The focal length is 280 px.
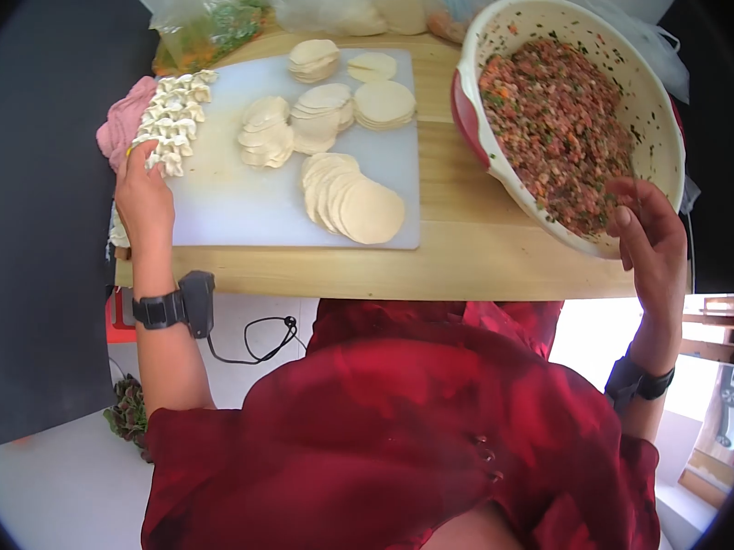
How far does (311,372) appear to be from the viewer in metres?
0.207

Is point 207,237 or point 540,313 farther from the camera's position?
point 540,313

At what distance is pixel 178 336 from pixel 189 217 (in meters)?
0.162

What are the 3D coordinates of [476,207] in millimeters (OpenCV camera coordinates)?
(132, -81, 315)

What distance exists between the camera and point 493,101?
247mm

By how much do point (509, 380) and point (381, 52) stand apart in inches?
17.14

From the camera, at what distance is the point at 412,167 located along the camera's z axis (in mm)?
308

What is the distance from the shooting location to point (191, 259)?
332 mm

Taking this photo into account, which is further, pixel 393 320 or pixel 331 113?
pixel 393 320

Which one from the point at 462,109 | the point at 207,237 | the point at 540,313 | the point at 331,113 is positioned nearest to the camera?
the point at 462,109

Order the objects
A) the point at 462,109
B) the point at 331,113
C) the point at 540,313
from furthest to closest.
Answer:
the point at 540,313 → the point at 331,113 → the point at 462,109

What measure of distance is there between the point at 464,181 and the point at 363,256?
153 mm

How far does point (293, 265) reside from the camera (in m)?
0.320

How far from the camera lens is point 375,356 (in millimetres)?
203

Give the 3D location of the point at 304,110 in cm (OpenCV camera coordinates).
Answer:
(-7.2, -19.4, 28.8)

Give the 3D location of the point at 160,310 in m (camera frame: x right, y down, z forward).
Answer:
(-0.212, 0.037, 0.234)

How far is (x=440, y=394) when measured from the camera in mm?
191

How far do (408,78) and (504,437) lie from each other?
41.8 centimetres

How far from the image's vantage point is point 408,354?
20.2 cm

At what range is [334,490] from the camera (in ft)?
0.440

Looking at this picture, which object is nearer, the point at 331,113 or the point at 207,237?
the point at 331,113

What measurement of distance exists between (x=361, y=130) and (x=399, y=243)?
5.75 inches

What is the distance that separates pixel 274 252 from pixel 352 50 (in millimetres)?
316
